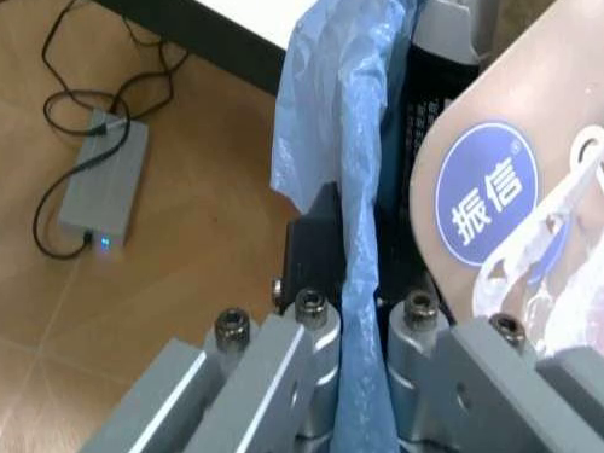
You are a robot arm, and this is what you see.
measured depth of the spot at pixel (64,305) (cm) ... 85.4
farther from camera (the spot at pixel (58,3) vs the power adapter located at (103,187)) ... spot at pixel (58,3)
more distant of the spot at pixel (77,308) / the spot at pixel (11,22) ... spot at pixel (11,22)
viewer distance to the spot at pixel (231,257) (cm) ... 102.3
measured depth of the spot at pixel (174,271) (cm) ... 96.2
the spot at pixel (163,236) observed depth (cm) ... 98.4
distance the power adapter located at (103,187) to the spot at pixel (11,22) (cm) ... 47.1
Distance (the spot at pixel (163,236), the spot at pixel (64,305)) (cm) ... 23.6
